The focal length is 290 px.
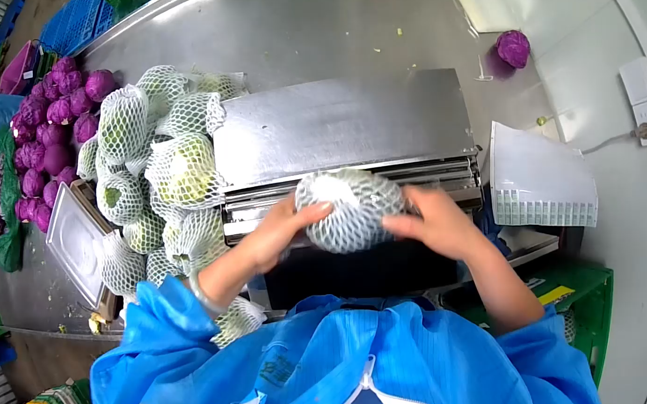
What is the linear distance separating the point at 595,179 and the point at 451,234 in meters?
0.515

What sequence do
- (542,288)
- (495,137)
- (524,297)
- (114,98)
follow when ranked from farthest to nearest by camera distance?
(495,137) → (542,288) → (114,98) → (524,297)

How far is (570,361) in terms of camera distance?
0.192 meters

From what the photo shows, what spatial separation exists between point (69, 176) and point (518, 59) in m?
1.349

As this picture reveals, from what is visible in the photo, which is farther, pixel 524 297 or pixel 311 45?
pixel 311 45

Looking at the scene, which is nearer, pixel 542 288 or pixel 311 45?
pixel 542 288

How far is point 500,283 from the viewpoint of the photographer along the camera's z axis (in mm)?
298

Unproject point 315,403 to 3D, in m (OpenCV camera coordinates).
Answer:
(-0.006, 0.140, 0.163)

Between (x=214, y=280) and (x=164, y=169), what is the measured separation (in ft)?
0.971

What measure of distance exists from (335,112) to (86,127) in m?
0.775

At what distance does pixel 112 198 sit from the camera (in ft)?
1.658

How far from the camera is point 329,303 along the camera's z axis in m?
0.500

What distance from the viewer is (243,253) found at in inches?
13.13

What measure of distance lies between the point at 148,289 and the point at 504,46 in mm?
923

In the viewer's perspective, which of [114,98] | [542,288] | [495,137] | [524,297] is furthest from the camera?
[495,137]

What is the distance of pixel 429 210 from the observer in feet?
1.027

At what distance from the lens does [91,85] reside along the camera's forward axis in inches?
24.09

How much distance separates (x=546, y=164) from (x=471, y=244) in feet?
1.520

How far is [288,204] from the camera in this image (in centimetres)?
36.7

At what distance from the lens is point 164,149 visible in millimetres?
508

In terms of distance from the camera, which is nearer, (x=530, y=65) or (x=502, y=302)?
(x=502, y=302)

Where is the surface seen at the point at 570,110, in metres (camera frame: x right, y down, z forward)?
(0.721, -0.275, 0.573)

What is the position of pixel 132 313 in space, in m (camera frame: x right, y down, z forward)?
(-0.252, 0.145, 0.296)
